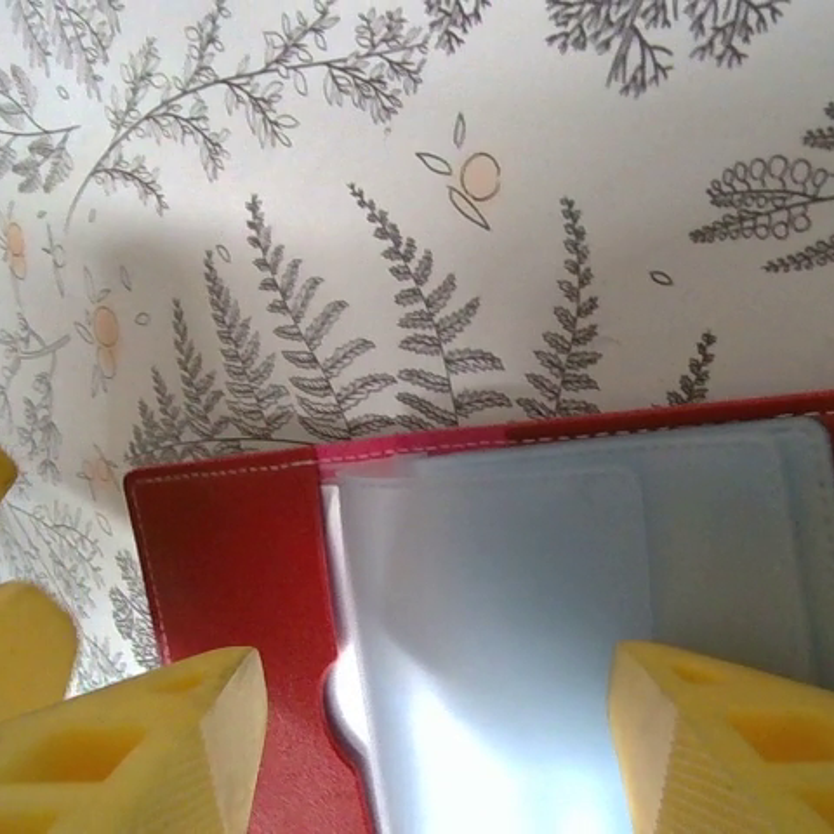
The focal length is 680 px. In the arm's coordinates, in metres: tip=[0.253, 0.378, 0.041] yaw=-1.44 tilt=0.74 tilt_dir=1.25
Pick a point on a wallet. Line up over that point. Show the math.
Wallet: pixel (436, 589)
Where the gripper would land: (526, 616)
Offset right in the image: about -0.018 m
Offset up in the image: about 0.000 m
Image right, in the arm's axes = (cos(yaw), sin(yaw)) = (cos(-1.44), sin(-1.44)) = (0.130, -0.991)
Image up, in the arm's axes = (-sin(yaw), cos(yaw)) = (0.991, 0.130)
Move = offset right * image right + offset up * image up = -0.018 * (0.130, -0.991) + 0.000 * (0.991, 0.130) = (-0.002, 0.018) m
Goal = tip + move = (0.253, 0.378) + (-0.002, 0.018) = (0.251, 0.396) m
Distance to move = sqrt((-0.002)^2 + 0.018^2) = 0.018 m
Lined up to begin with (within 0.02 m)? 0.018 < 0.02, so yes
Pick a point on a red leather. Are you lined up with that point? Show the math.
Red leather: pixel (228, 530)
Where the gripper would land: (526, 616)
Offset right in the image: about -0.075 m
Offset up in the image: about 0.002 m
Image right, in the arm's axes = (cos(yaw), sin(yaw)) = (cos(-1.44), sin(-1.44)) = (0.130, -0.991)
Image up, in the arm's axes = (-sin(yaw), cos(yaw)) = (0.991, 0.130)
Move = offset right * image right + offset up * image up = -0.075 * (0.130, -0.991) + 0.002 * (0.991, 0.130) = (-0.008, 0.075) m
Goal = tip + move = (0.253, 0.378) + (-0.008, 0.075) = (0.245, 0.453) m
Distance to move = sqrt((-0.008)^2 + 0.075^2) = 0.075 m
Lined up (within 0.02 m)? 0.075 >= 0.02, so no
